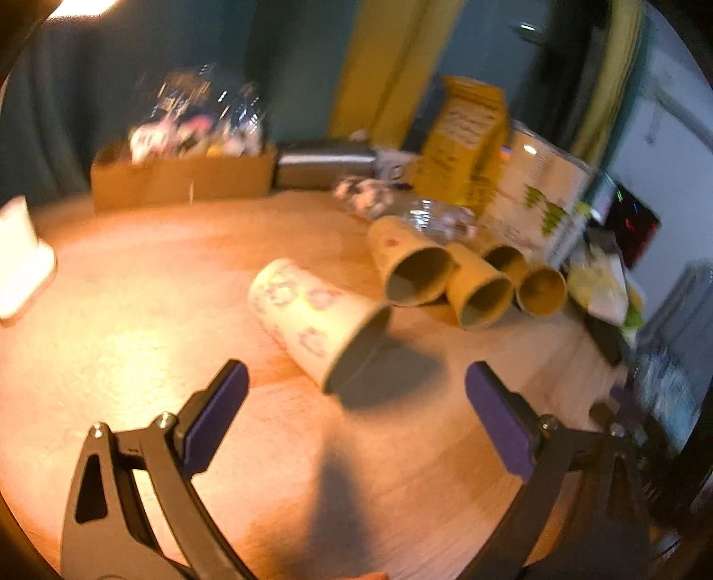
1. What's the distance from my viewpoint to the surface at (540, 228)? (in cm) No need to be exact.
36 cm
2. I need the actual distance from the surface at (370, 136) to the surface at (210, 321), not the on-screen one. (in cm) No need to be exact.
42 cm
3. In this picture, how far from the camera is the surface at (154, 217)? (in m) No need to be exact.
0.26 m
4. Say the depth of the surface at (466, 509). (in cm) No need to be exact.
13 cm
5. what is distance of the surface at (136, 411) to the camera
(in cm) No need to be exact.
12 cm
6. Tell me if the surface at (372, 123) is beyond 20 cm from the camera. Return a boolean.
True
